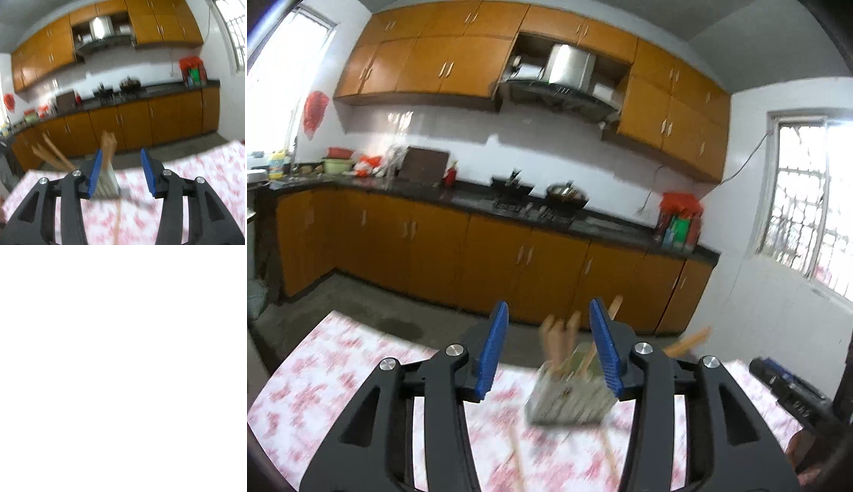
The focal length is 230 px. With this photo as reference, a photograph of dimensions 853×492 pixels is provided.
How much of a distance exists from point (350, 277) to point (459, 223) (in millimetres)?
1130

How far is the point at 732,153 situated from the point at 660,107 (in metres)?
0.833

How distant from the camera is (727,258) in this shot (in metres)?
1.508

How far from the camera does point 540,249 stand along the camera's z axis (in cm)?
143.9

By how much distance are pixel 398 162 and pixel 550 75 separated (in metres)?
1.418

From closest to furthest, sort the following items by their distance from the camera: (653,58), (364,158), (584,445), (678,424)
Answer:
(584,445)
(678,424)
(653,58)
(364,158)

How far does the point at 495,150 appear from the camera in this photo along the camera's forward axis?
5.799ft

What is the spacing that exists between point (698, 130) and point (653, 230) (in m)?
1.039

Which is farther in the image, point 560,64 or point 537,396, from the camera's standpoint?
point 560,64

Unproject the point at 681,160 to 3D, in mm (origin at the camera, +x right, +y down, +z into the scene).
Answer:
(1071, -693, 1591)

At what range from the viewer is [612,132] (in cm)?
159.7

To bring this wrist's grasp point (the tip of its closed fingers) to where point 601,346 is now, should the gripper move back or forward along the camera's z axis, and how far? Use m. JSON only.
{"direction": "back", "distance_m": 0.035}

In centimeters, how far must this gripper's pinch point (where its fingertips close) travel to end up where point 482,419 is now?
30.2

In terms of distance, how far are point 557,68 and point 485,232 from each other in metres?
1.294

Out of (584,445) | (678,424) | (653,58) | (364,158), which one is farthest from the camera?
(364,158)

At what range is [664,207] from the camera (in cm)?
193.3

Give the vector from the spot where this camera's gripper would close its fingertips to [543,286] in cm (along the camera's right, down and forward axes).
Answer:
(-3.3, 23.0, 138.1)

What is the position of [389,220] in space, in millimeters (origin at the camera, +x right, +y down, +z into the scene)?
(-1040, -167, 1263)

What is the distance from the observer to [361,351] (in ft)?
0.985

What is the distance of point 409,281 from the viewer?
1.399m

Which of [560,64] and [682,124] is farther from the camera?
[682,124]

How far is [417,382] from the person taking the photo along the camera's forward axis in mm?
65

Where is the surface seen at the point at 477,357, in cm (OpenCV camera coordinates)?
(-2.7, 4.2, 7.9)

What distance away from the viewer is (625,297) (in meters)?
1.606

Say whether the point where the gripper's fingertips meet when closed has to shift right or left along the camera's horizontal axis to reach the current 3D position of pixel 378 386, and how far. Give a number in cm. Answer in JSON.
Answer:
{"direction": "left", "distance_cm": 6.0}

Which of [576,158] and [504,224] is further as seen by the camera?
[576,158]

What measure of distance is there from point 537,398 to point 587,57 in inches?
77.77
